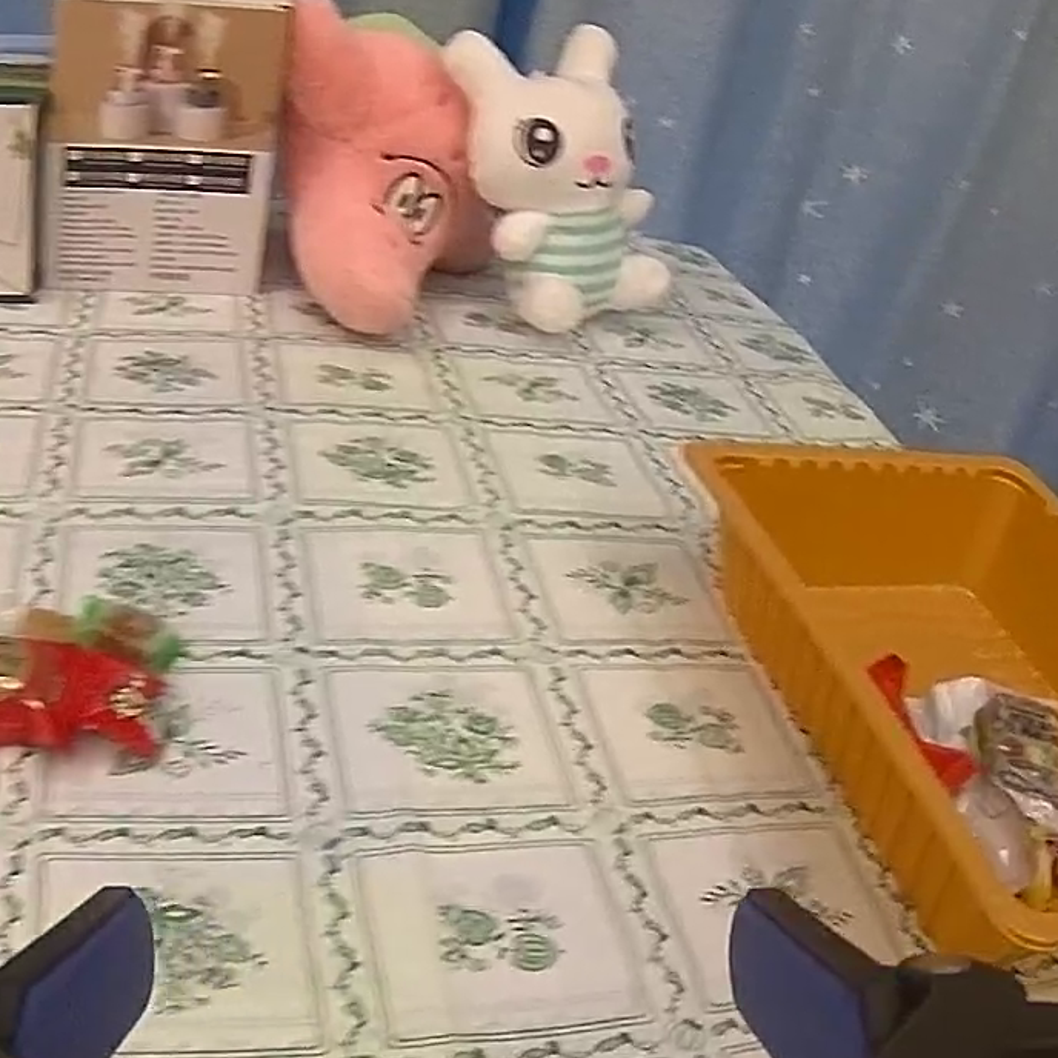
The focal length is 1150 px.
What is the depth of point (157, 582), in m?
0.458
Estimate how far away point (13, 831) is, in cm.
35.0
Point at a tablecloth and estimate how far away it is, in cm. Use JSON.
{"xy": [319, 515], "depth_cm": 50.8}
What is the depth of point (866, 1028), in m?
0.100
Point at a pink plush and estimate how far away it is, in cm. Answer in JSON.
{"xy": [382, 177], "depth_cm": 65.6}
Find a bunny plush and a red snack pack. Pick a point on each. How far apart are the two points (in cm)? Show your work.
Bunny plush: pixel (565, 177), depth ≈ 64.7 cm
Red snack pack: pixel (19, 691), depth ≈ 36.2 cm
Gap in the image plane ≈ 35.8 cm
Depth gap = 64.7 - 36.2 = 28.5 cm
Total distance = √(gap in the image plane² + depth gap²) = √(35.8² + 28.5²) = 45.8 cm
